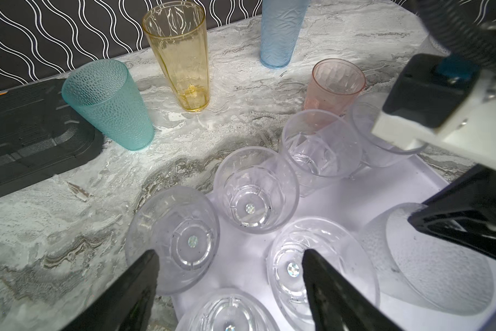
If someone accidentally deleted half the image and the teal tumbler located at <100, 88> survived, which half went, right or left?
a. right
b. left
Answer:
a
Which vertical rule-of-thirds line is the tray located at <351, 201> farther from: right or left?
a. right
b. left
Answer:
b
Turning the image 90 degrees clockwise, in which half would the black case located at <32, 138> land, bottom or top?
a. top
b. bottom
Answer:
a
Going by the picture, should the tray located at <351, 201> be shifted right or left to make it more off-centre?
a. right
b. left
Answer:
a
